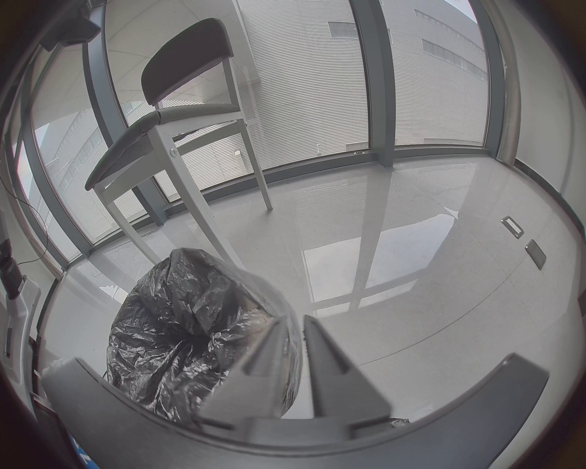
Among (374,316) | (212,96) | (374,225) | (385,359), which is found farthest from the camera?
(212,96)

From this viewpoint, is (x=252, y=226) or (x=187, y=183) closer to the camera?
(x=187, y=183)

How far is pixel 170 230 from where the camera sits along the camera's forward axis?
774 millimetres

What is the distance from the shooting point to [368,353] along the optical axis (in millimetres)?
250

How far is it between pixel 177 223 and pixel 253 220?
0.548 metres

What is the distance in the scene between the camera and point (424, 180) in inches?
25.00

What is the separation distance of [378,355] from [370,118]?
3.590ft

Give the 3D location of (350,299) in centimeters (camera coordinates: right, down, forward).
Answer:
(13.8, 15.3, 34.6)

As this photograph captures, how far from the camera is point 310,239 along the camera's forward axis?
20.27 inches

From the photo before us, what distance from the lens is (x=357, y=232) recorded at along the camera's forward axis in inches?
19.33

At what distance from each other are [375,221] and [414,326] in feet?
1.163

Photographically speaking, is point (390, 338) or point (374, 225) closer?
point (390, 338)

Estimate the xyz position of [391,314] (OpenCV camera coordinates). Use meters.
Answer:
(0.222, 0.177, 0.293)

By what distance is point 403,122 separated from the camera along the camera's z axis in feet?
2.492

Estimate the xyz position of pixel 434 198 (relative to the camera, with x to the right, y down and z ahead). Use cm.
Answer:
(60.9, -15.3, 52.6)

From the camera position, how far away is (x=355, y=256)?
43.1 centimetres

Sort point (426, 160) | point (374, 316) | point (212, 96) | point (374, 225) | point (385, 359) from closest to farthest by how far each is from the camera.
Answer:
point (385, 359) < point (374, 316) < point (374, 225) < point (212, 96) < point (426, 160)

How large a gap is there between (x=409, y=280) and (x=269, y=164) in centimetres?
89.5

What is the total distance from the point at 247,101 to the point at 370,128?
726 mm

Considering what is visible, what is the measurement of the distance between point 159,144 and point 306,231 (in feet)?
1.531

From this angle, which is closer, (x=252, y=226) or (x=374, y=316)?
(x=374, y=316)

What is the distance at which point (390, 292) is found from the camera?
0.329 metres

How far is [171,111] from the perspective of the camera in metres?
0.170
